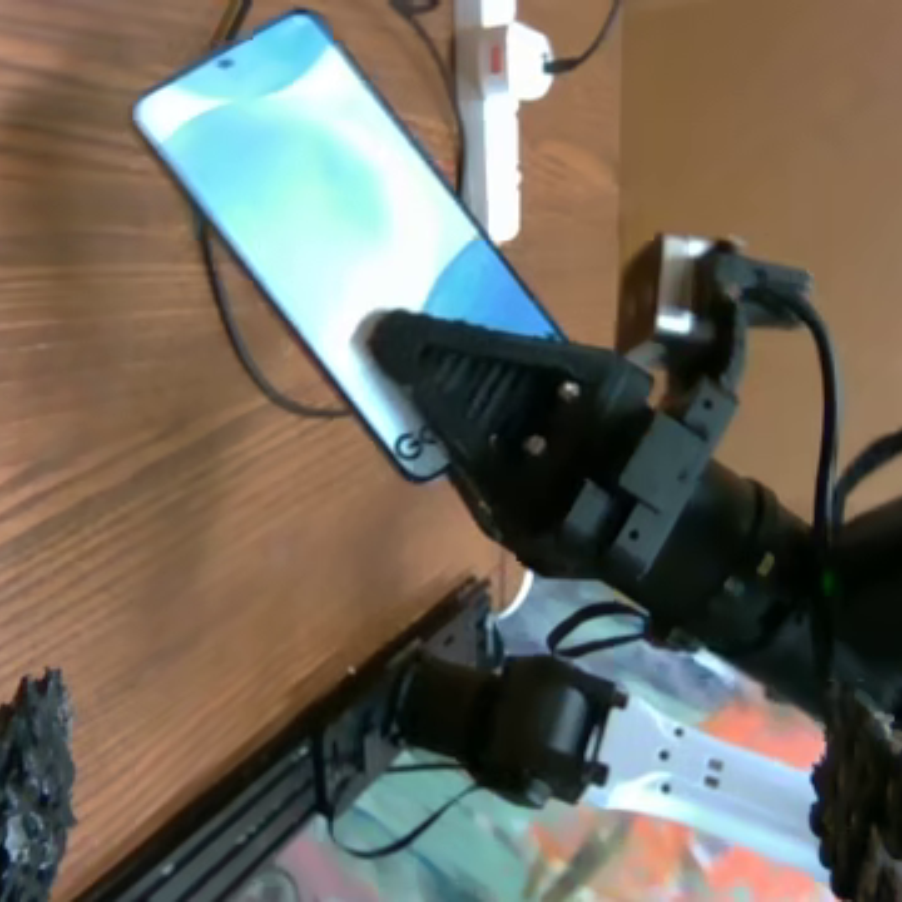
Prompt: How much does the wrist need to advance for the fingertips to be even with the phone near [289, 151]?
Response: approx. 21.6 centimeters

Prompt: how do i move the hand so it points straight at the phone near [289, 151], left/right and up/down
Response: 5.5 centimeters left; 4.3 centimeters up

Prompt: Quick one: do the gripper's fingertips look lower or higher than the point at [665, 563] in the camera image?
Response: lower

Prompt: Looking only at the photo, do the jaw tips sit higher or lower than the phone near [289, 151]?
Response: lower

